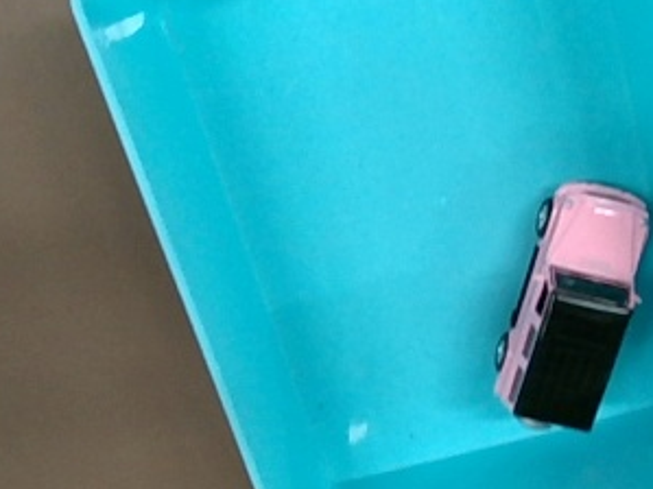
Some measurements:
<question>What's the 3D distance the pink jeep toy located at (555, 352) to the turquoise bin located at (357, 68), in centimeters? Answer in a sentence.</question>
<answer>The distance from the pink jeep toy located at (555, 352) to the turquoise bin located at (357, 68) is 17.8 centimeters.</answer>
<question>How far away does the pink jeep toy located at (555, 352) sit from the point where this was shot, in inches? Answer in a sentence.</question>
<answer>From the viewpoint of this photo, the pink jeep toy located at (555, 352) is 16.7 inches away.</answer>
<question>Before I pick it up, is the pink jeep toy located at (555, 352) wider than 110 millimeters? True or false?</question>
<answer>false</answer>
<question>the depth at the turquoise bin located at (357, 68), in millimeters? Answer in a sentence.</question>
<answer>The camera sees the turquoise bin located at (357, 68) at a depth of 443 millimeters.</answer>
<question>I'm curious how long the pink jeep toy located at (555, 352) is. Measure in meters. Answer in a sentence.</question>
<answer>At its longest, the pink jeep toy located at (555, 352) measures roughly 0.125 meters.</answer>
